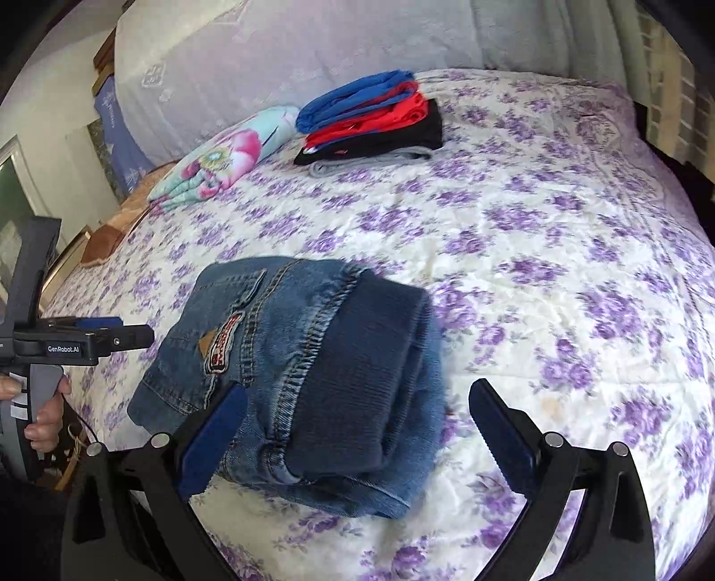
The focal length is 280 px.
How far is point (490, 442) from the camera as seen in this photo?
84 millimetres

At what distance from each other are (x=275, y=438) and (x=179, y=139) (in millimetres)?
1334

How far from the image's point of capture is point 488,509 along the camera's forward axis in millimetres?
106

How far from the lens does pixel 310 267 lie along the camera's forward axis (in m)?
0.174

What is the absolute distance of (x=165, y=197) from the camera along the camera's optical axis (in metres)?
0.652

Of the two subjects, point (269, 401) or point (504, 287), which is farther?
point (504, 287)

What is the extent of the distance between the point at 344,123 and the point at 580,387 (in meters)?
0.494

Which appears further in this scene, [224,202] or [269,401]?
[224,202]

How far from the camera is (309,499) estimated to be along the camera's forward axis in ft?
0.399

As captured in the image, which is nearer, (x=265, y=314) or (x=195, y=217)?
(x=265, y=314)

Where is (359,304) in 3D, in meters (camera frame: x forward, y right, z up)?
(0.148, 0.000, 0.000)

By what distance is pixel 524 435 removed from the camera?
67mm

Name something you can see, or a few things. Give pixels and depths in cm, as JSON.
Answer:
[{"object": "jeans", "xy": [313, 376], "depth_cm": 12.8}]

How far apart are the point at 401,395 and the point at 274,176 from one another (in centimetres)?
58.0

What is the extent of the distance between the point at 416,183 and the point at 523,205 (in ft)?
0.528

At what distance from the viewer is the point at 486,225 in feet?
0.906

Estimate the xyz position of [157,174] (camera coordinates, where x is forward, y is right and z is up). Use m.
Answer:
(0.813, -0.830, 0.534)

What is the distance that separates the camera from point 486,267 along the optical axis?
0.759 feet
